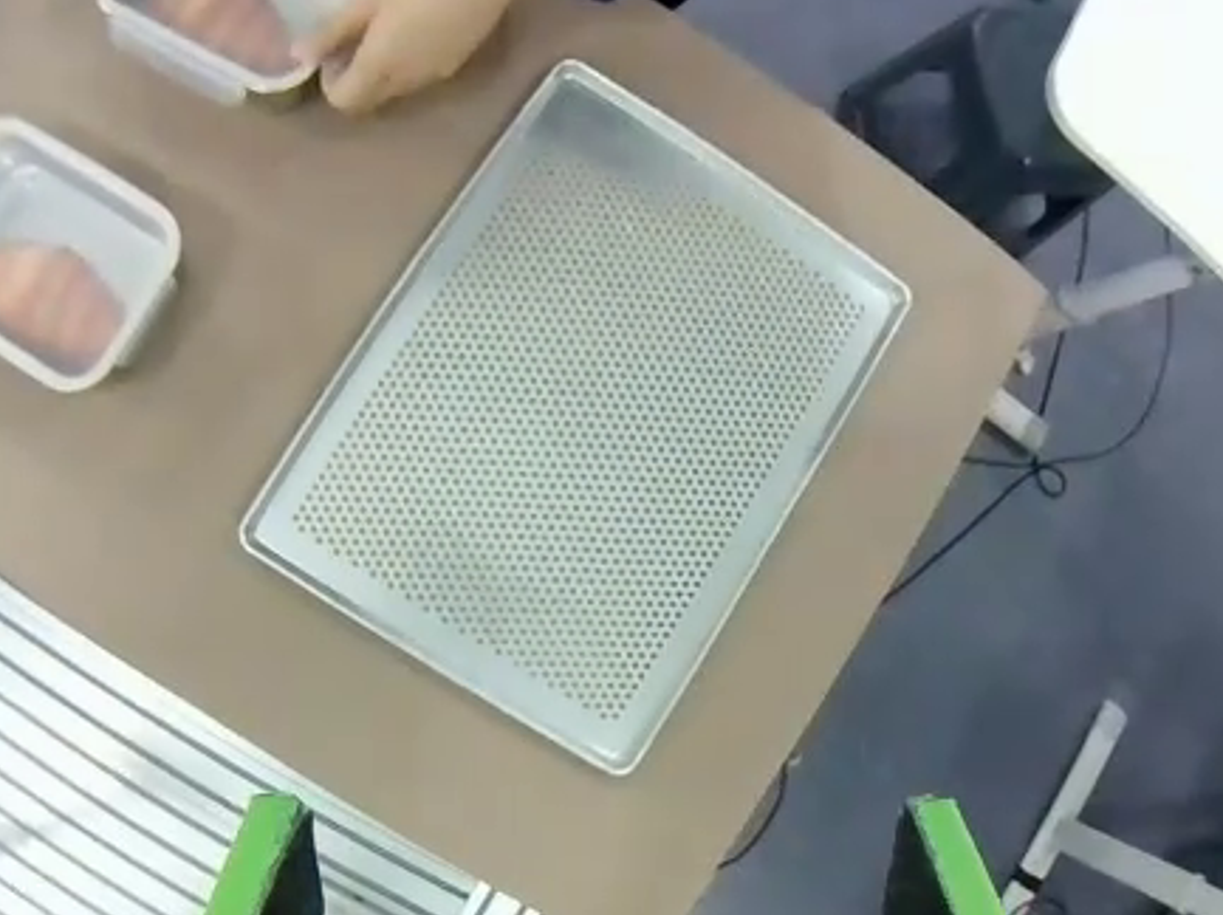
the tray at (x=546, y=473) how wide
30.5 cm
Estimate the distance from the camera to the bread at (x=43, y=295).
58.4 cm
